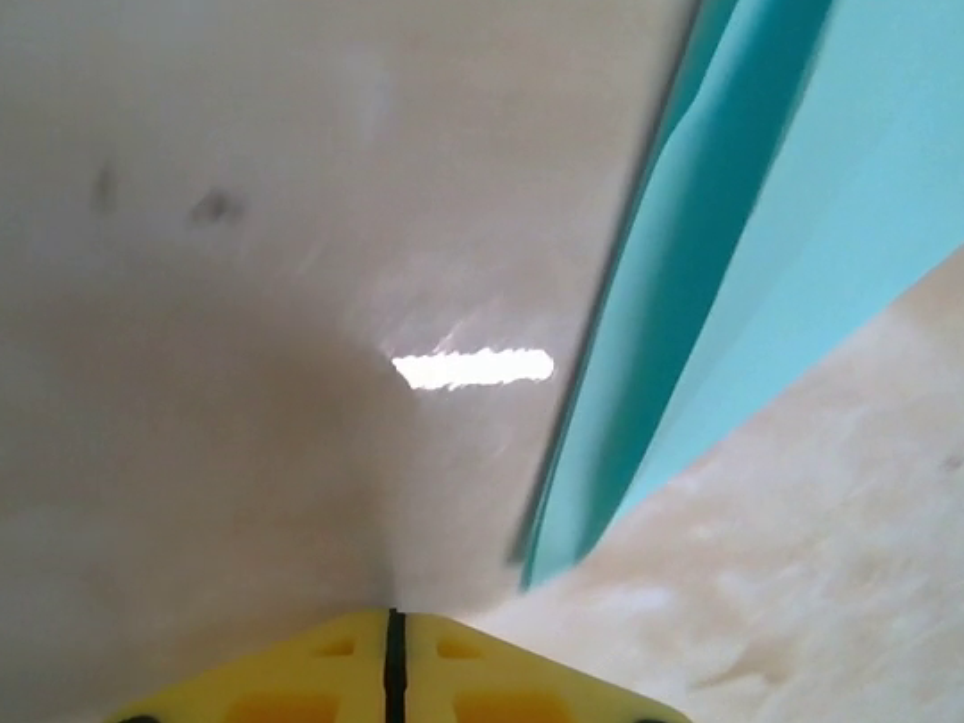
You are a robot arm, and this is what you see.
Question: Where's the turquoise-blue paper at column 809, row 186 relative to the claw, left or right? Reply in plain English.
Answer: In this image, the turquoise-blue paper at column 809, row 186 sits on the gripper's right.

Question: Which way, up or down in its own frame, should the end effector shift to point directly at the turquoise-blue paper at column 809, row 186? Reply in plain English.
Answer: For pointing at the turquoise-blue paper at column 809, row 186, the required vertical shift in the gripper's own frame is up.

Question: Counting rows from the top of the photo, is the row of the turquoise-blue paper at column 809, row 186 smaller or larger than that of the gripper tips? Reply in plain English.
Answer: The row number is smaller for the turquoise-blue paper at column 809, row 186.

